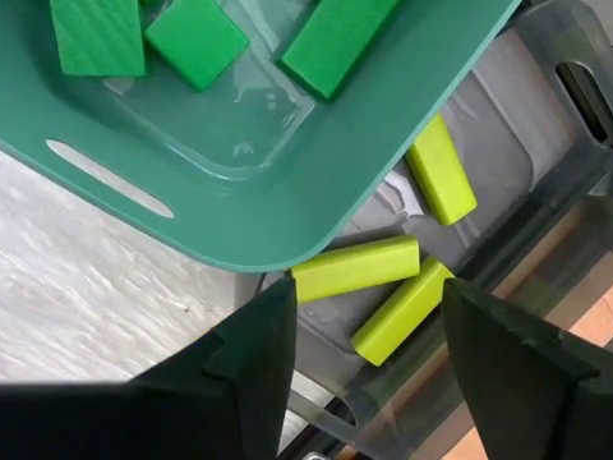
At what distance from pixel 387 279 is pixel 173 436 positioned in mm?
212

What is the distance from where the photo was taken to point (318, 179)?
0.19 m

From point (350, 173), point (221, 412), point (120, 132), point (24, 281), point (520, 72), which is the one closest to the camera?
point (221, 412)

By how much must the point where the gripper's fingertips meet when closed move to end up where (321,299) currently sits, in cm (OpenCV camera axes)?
(-0.6, 2.5, 15.4)

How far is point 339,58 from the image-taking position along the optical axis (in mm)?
198

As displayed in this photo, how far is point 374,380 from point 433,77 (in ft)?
0.66

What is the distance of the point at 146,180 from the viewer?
167mm

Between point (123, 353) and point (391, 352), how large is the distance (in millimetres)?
162

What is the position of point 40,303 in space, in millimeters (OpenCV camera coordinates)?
(-138, 38, 221)

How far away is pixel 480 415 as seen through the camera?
8.3 centimetres

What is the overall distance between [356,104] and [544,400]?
15.8cm

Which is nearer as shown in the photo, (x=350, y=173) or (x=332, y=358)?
(x=350, y=173)

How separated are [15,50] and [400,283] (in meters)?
0.23

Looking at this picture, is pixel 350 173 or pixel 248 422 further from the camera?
pixel 350 173

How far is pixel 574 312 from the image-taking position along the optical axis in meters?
0.29

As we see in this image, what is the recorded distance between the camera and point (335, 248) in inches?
9.90

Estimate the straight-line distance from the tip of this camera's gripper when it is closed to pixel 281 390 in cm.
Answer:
3.2

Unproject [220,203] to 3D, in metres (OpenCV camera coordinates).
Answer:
(-0.039, -0.012, 0.192)

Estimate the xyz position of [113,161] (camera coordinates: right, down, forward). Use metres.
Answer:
(-0.074, -0.026, 0.162)

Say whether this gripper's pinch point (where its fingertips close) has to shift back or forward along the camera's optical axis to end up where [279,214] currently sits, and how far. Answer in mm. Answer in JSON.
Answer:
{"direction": "forward", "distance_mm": 79}

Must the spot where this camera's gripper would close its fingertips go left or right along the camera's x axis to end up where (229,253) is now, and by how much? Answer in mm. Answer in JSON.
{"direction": "left", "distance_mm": 44}

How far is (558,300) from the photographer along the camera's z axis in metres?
0.29

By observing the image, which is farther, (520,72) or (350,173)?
(520,72)

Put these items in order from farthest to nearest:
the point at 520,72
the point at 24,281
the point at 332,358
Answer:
1. the point at 332,358
2. the point at 520,72
3. the point at 24,281

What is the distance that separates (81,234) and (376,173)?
0.507 feet

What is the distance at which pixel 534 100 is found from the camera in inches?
9.95

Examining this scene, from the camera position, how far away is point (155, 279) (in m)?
0.23
